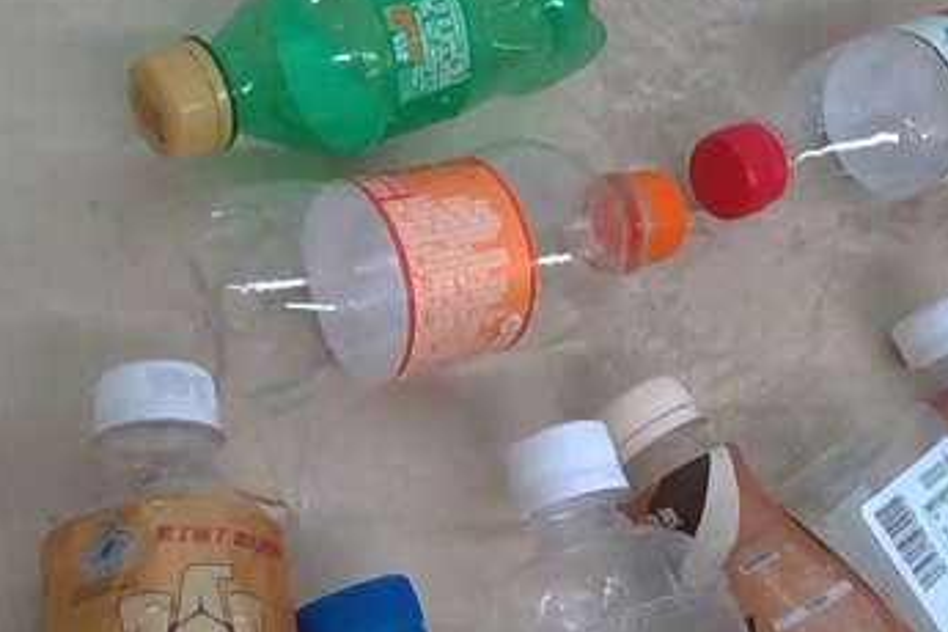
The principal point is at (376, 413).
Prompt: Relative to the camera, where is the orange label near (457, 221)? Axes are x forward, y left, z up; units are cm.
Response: (28.2, -2.1, 5.1)

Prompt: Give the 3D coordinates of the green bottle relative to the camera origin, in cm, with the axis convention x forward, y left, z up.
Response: (30.0, 0.0, 10.6)

